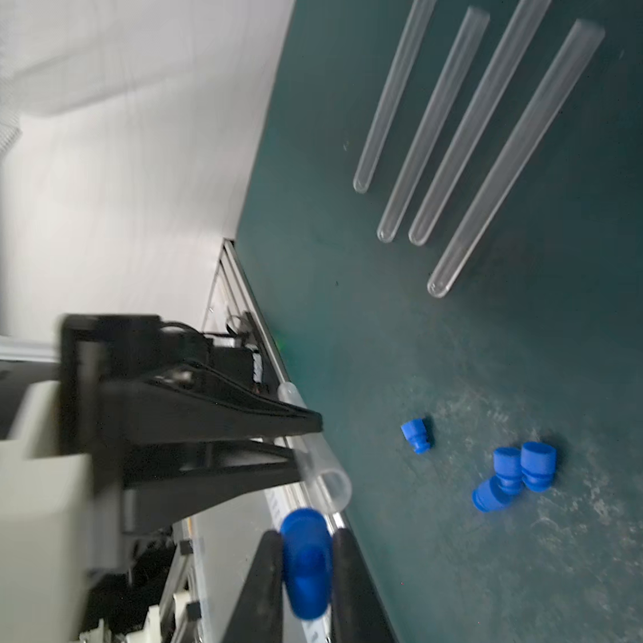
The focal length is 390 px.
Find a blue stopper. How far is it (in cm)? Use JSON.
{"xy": [308, 565], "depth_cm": 8.4}
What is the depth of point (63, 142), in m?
0.57
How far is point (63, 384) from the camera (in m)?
0.15
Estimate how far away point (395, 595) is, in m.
0.29
